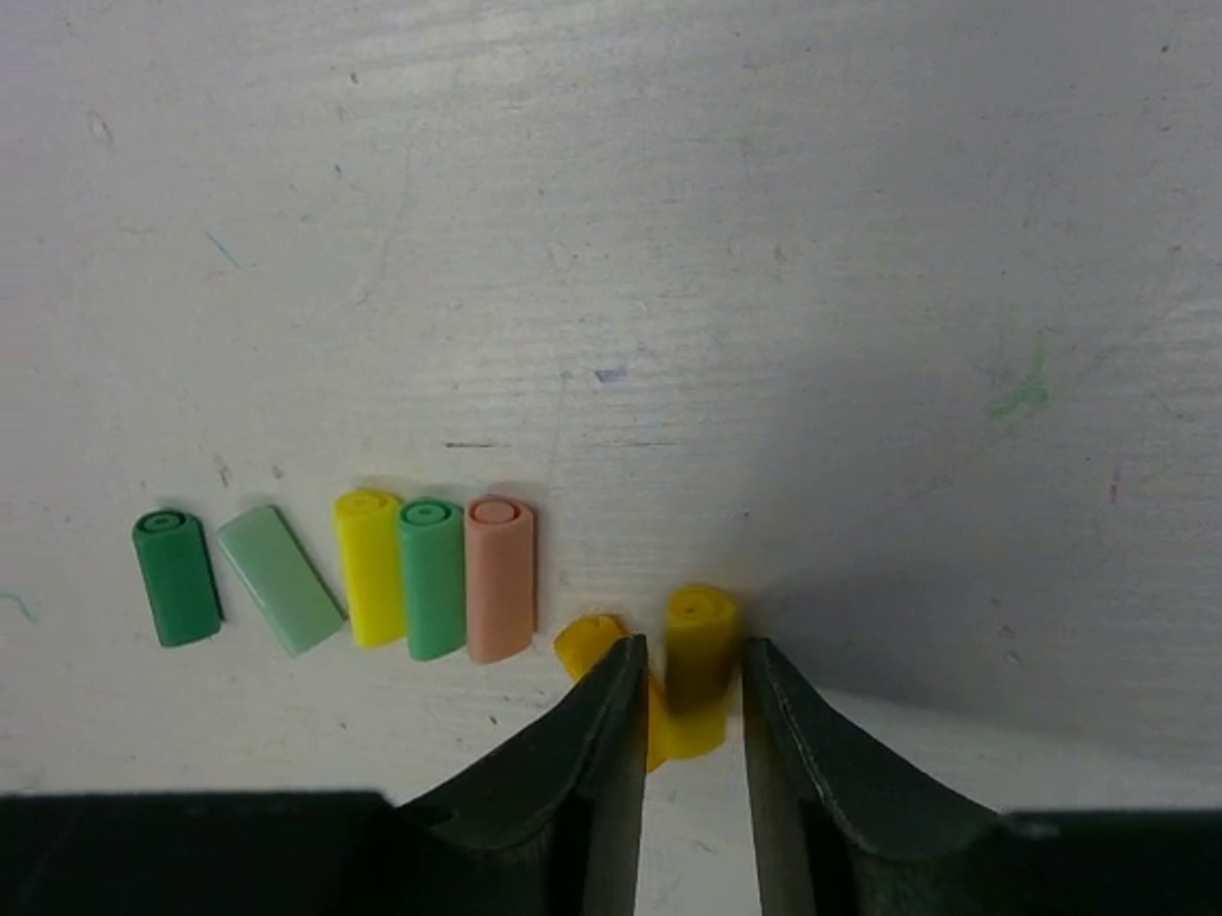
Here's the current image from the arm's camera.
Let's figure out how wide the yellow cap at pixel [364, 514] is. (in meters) 0.010 m
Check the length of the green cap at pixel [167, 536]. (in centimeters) Roughly 3.1 cm at its longest.
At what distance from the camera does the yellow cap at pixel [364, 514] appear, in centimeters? It's 15.6 cm away.
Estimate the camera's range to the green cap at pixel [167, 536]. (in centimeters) It's 17.9 cm away.
